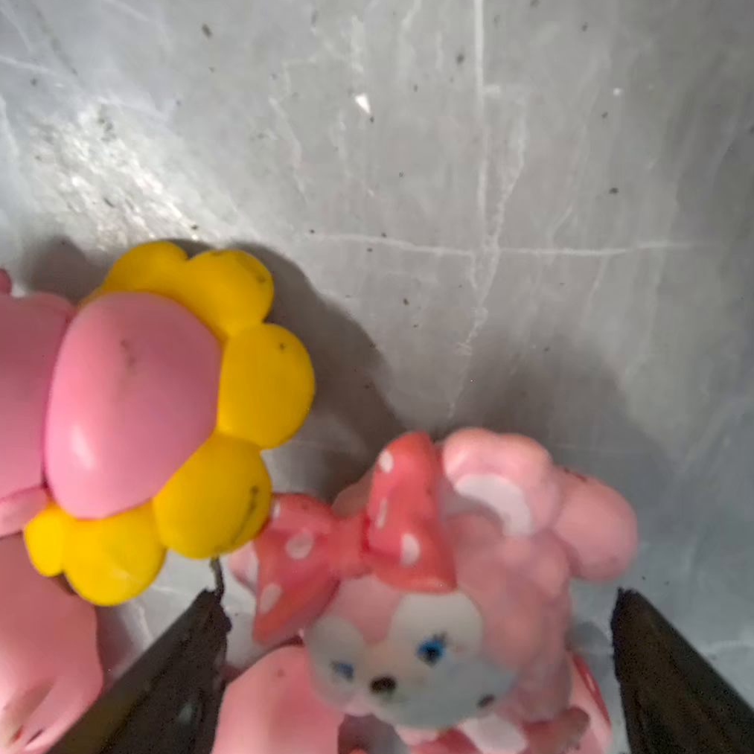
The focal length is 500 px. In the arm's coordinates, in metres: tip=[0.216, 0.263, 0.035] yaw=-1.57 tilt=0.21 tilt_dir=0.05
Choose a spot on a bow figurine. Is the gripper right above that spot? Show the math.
Bow figurine: at (312, 548)
Spot straight below the gripper: (412, 620)
Offset right in the picture: about -0.015 m
Offset up in the picture: about 0.024 m
Picture right, in the arm's axes = (cos(yaw), sin(yaw)) = (cos(-1.57), sin(-1.57)) = (0.001, -1.000)
Picture up, in the arm's axes = (-sin(yaw), cos(yaw)) = (1.000, 0.001)
Move = offset right * picture right + offset up * picture up = -0.015 * (0.001, -1.000) + 0.024 * (1.000, 0.001) = (0.024, 0.015) m
Goal = tip + move = (0.216, 0.263) + (0.024, 0.015) = (0.240, 0.278) m
Length of the move = sqrt(0.024^2 + 0.015^2) = 0.028 m
Lined up (within 0.02 m)? 0.028 >= 0.02, so no
